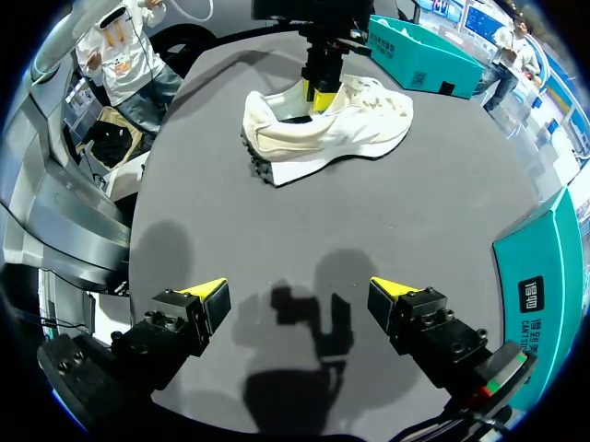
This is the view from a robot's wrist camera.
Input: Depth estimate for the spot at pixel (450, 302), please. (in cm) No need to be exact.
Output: 18
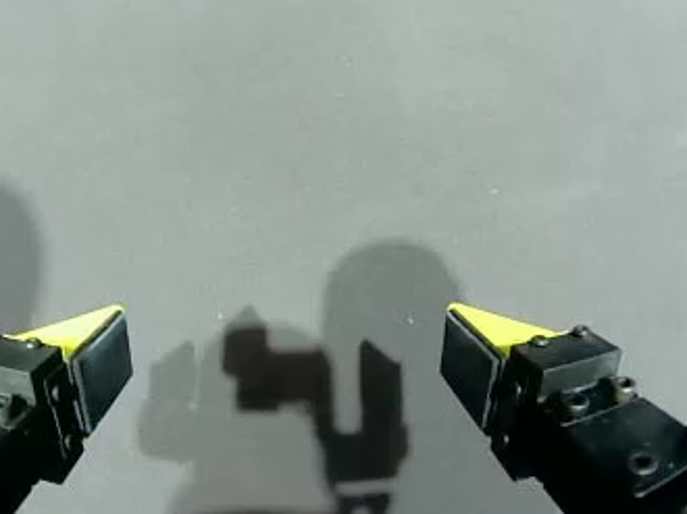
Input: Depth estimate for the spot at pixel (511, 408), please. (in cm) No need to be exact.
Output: 8
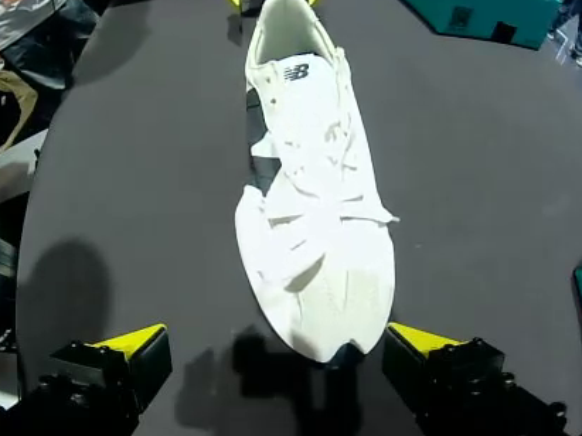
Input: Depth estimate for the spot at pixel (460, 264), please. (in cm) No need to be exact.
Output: 23
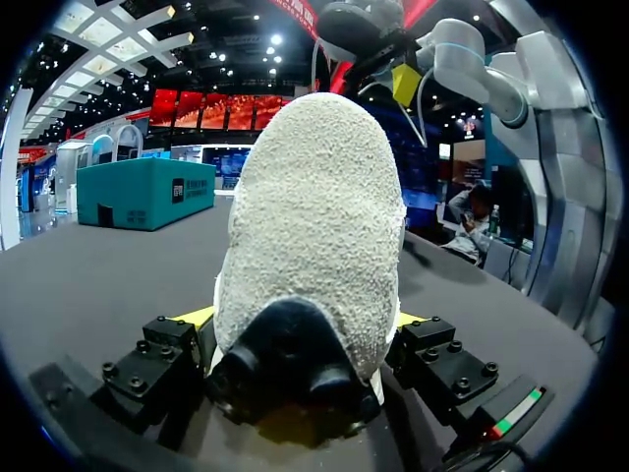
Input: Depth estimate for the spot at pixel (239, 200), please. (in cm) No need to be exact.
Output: 5
